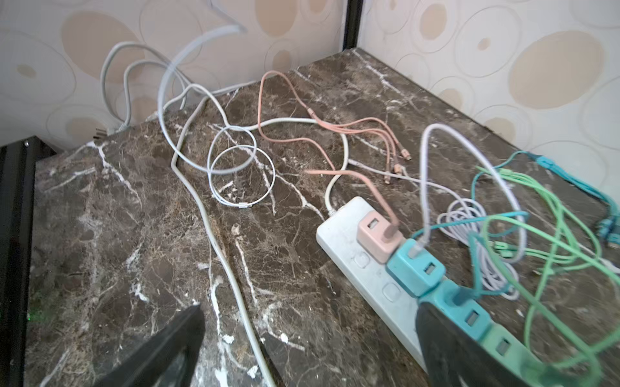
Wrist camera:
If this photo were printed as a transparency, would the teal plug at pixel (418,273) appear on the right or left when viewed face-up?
right
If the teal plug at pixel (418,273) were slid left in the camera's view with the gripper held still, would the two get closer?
yes
